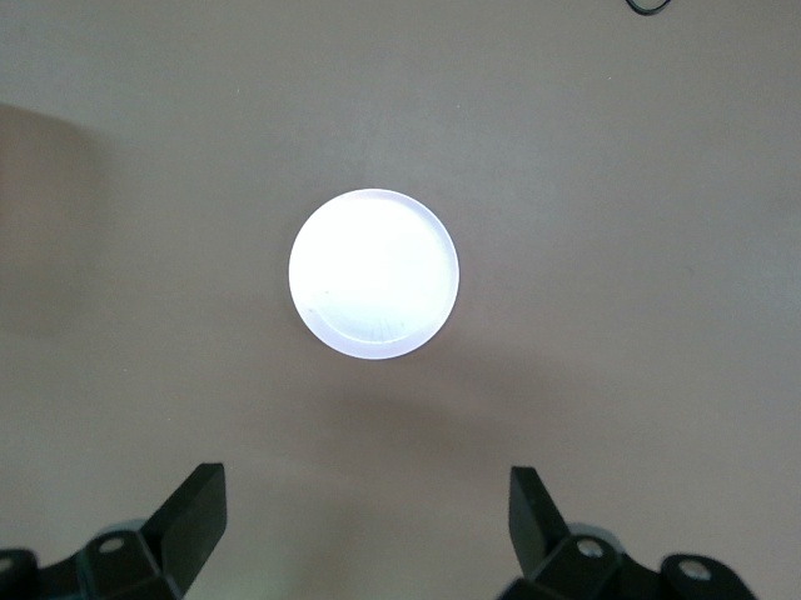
Could you tell me the width of the white plate at pixel (373, 263)? Round it.
Answer:
0.19m.
